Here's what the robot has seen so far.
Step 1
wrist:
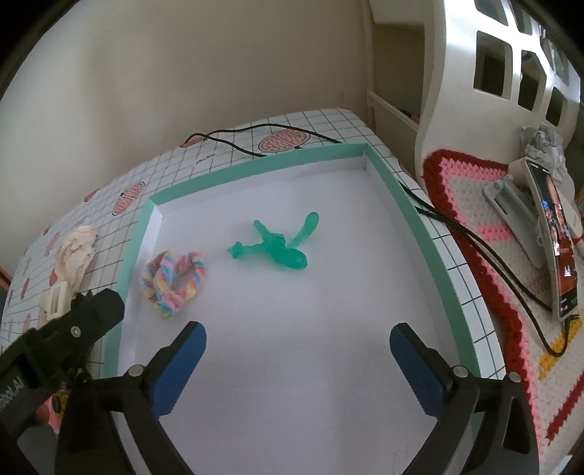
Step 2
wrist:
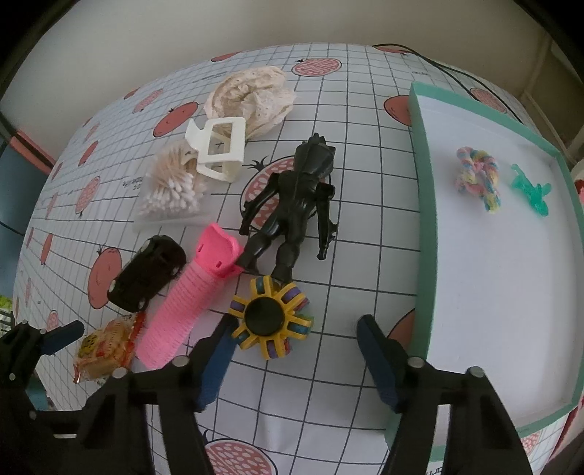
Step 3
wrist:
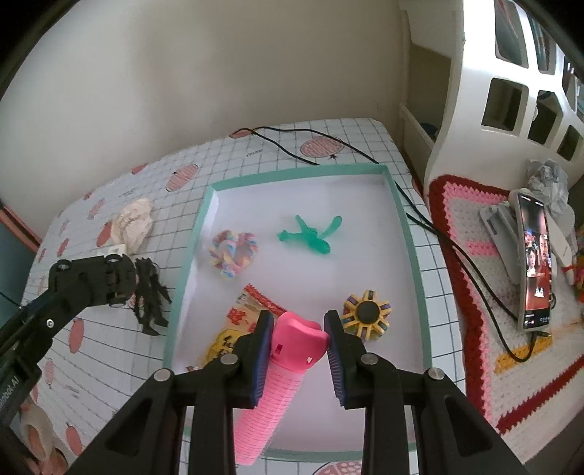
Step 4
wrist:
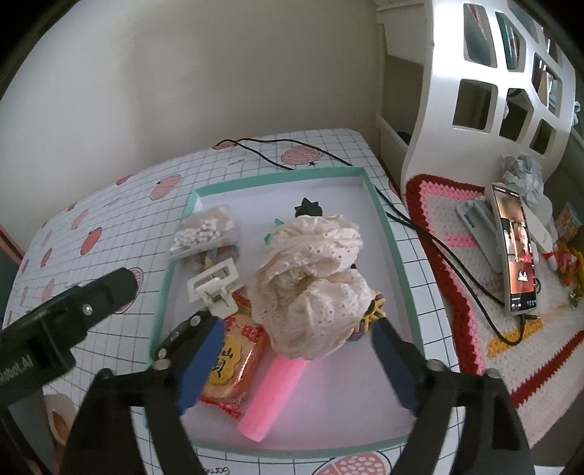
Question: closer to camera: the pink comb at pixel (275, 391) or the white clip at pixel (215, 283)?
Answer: I'd say the pink comb.

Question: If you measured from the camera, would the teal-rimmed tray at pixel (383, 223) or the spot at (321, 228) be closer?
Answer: It looks like the spot at (321, 228) is nearer.

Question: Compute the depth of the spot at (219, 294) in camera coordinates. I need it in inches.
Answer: The depth is 6.8 in.

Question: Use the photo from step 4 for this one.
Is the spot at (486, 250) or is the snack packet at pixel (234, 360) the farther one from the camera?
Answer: The spot at (486, 250) sits farther back.

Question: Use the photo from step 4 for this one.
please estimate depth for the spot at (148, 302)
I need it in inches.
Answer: Around 8.8 in.

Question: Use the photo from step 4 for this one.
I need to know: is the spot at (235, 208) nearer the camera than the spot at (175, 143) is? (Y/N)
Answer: Y.

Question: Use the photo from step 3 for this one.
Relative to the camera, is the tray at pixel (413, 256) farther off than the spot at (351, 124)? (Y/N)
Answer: N.

